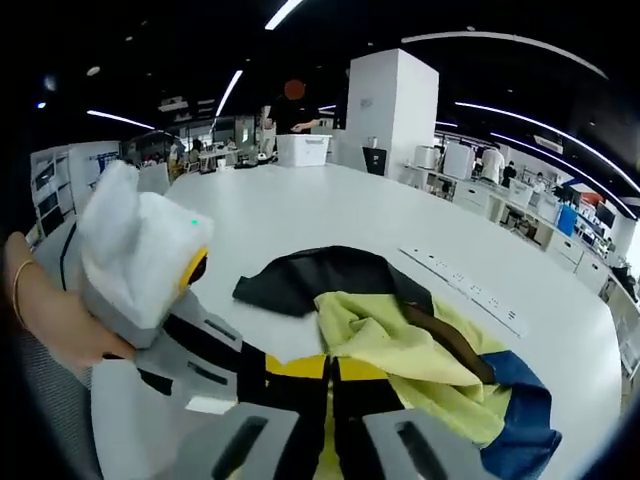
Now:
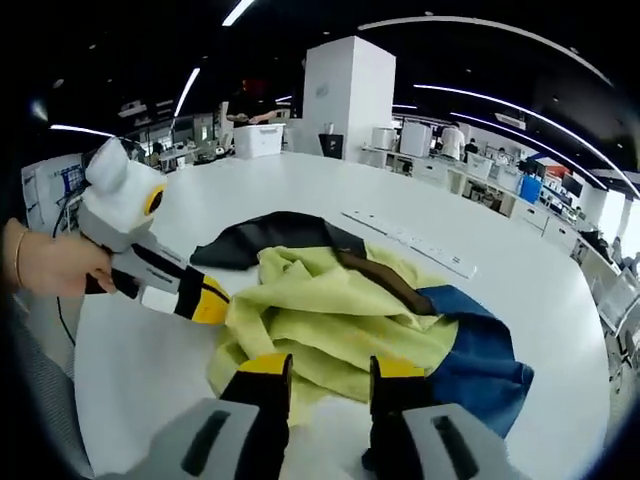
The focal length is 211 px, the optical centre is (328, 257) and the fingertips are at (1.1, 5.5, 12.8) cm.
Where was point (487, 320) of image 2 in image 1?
[537, 390]
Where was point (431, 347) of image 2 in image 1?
[487, 420]
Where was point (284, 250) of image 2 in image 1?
[345, 297]
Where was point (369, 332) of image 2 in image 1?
[436, 402]
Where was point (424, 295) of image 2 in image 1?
[487, 362]
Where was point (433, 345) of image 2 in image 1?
[489, 418]
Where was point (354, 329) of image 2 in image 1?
[424, 398]
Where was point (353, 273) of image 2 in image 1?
[422, 334]
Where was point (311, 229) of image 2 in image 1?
[372, 270]
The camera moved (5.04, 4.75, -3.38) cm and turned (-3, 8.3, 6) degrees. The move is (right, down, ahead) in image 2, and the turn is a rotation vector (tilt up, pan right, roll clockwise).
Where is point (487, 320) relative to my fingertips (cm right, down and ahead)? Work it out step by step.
Match in image 1: (537, 390)
Lens distortion: too large to triangulate
Depth: about 18.1 cm
Right of the camera: about 18.0 cm
Down from the camera: about 7.1 cm
From the fingertips = (right, down, depth) - fingertips = (18.0, 7.1, 18.1) - (1.1, 5.5, 12.8) = (16.9, 1.6, 5.3) cm
Between the fingers? no
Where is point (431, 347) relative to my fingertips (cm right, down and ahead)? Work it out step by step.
Match in image 1: (487, 420)
Lens distortion: too large to triangulate
Depth: about 16.2 cm
Right of the camera: about 9.3 cm
Down from the camera: about 8.2 cm
From the fingertips = (right, down, depth) - fingertips = (9.3, 8.2, 16.2) - (1.1, 5.5, 12.8) = (8.2, 2.7, 3.4) cm
Between the fingers? no
